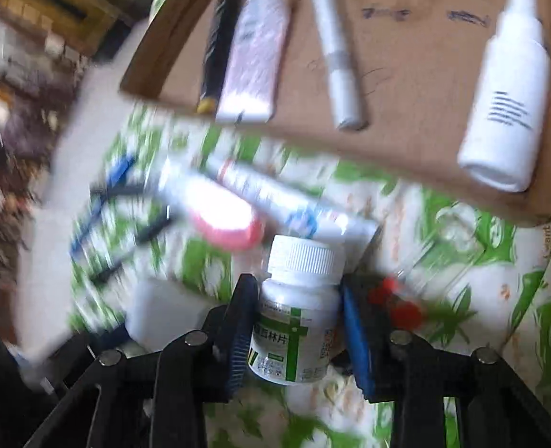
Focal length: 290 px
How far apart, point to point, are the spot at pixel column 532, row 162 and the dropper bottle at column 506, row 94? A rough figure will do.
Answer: 3 cm.
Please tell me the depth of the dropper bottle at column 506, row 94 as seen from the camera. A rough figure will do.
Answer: 7 cm.
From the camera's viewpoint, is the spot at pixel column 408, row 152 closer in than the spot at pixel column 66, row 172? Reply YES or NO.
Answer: YES.
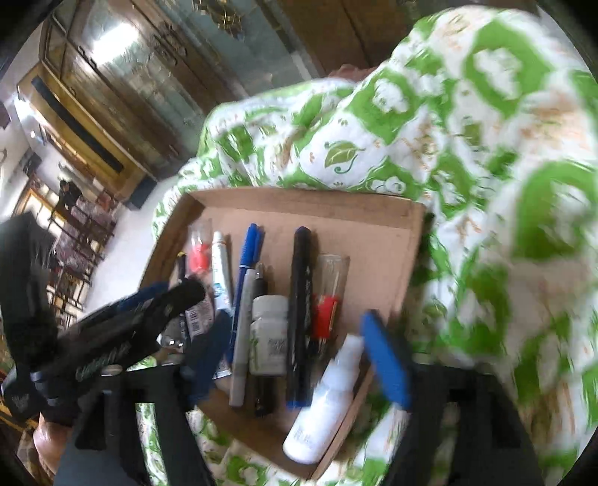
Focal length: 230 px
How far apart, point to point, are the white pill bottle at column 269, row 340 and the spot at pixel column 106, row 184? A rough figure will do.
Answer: 294 cm.
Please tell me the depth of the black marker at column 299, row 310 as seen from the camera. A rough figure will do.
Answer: 15 cm.
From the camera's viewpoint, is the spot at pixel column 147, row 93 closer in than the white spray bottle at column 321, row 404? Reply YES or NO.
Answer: NO.
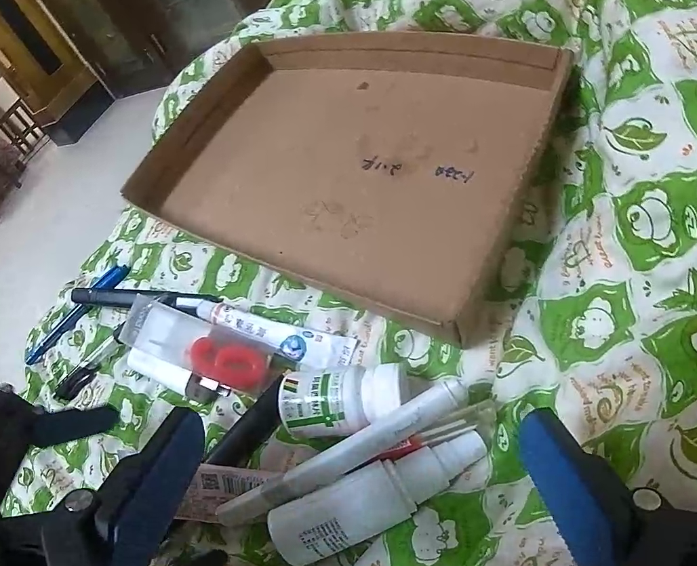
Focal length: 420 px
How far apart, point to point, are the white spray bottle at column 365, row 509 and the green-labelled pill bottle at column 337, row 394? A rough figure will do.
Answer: 5 cm.
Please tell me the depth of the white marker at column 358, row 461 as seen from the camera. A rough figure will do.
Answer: 17 cm.
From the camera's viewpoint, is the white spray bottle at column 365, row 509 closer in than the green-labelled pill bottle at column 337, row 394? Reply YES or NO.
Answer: YES.
